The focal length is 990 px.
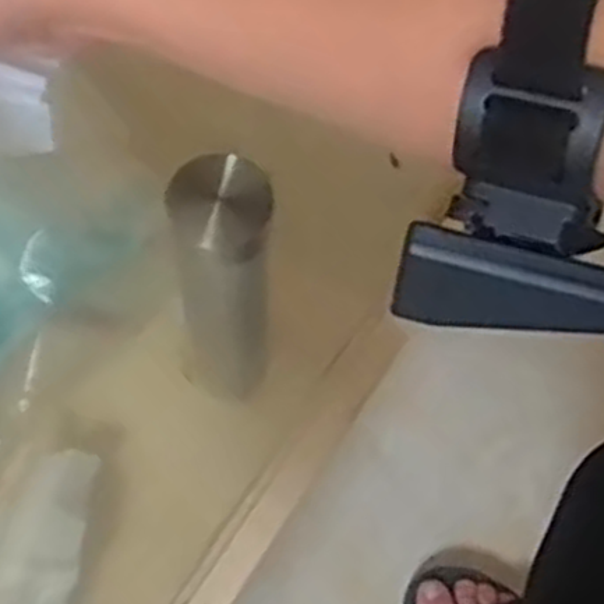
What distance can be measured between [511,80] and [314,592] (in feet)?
1.996

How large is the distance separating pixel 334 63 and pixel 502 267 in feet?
0.243

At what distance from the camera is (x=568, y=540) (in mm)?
471

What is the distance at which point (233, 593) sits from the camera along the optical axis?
48.1 cm

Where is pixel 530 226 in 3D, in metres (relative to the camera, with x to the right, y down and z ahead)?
(0.062, -0.021, 0.281)

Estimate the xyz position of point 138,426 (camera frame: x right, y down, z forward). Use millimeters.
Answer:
(-83, 63, 501)

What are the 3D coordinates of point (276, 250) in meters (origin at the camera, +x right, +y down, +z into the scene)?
(-0.014, -0.027, 0.526)

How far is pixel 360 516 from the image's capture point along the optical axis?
81.3cm

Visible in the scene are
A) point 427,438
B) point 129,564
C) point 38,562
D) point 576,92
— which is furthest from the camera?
point 427,438

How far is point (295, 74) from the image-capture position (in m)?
0.293

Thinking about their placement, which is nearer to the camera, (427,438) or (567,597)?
(567,597)

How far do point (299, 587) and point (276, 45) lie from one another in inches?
22.93

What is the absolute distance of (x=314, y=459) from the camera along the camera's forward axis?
503mm

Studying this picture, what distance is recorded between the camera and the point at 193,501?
1.616 feet

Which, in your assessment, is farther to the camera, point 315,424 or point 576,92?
point 315,424

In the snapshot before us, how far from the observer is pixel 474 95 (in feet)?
0.841

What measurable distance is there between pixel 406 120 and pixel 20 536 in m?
0.271

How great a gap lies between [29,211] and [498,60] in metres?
0.309

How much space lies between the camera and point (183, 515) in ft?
1.606

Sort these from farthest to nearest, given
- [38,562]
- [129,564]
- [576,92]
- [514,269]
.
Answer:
1. [129,564]
2. [38,562]
3. [514,269]
4. [576,92]

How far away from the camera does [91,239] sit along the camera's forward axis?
1.675ft

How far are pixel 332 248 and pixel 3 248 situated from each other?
0.560 ft

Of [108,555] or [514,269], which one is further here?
[108,555]
